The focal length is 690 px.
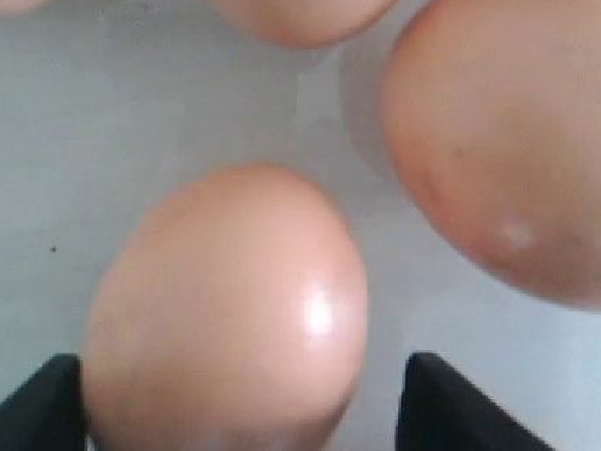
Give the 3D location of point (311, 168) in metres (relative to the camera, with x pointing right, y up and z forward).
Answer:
(0.002, 0.011, 0.136)

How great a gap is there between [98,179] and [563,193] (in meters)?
0.084

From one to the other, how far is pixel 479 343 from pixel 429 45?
0.070m

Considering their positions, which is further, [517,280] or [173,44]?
[173,44]

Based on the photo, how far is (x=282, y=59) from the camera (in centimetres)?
13.0

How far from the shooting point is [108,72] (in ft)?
0.423

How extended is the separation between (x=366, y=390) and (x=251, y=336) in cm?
6.4

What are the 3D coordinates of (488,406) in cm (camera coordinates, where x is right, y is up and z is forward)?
(2.6, -2.5, 9.9)

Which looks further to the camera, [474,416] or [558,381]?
[558,381]

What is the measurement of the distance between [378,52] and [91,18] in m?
0.054

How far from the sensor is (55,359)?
0.112 m

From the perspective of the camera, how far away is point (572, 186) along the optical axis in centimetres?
9.3

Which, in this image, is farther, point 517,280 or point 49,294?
point 49,294

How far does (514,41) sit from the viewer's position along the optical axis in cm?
9.5

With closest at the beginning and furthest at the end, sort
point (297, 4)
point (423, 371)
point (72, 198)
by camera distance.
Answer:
point (297, 4) → point (423, 371) → point (72, 198)

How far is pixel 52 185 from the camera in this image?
133 millimetres

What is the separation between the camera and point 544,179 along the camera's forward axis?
9.3 cm

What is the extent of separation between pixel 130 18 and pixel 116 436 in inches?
2.98

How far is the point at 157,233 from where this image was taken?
9.7 centimetres

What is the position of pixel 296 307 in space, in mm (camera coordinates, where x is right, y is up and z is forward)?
(-1, -11, 92)

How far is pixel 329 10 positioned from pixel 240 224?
0.099 ft

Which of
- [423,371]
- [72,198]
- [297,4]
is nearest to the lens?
[297,4]

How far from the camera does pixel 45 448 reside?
0.096m
